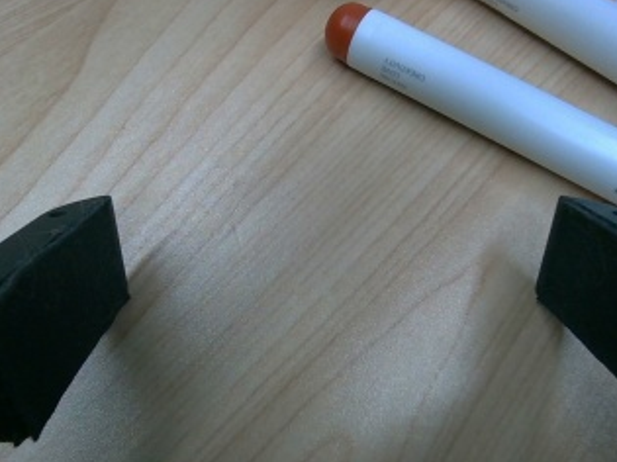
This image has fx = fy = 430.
need distance the surface at column 451, row 79 to the orange-red marker at column 518, row 116
Roughly is fine. Reply in plain English.
They're about 2cm apart.
What's the depth of the orange-red marker at column 518, row 116 in this frame? Roughly is fine. Reply in plain English.
Maybe 10cm.
Give me the range from the camera to the surface at column 451, row 79. Roughly is fine. Reply in plain English.
The camera is 10cm from the surface at column 451, row 79.
how far between the surface at column 390, row 167 and the surface at column 286, row 347
Roughly is fine. Reply in plain English.
It comes to 5cm.
